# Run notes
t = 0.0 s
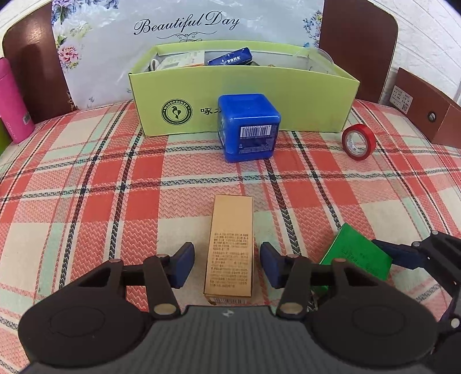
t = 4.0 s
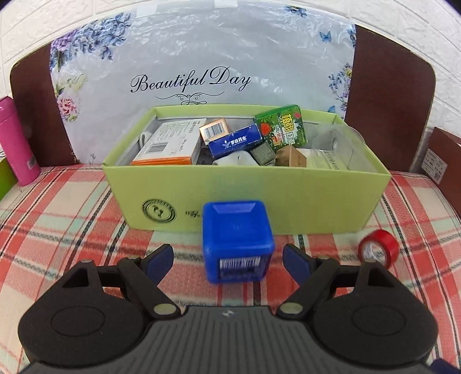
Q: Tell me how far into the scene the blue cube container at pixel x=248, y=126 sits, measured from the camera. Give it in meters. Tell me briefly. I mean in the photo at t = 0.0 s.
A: Around 0.194 metres.
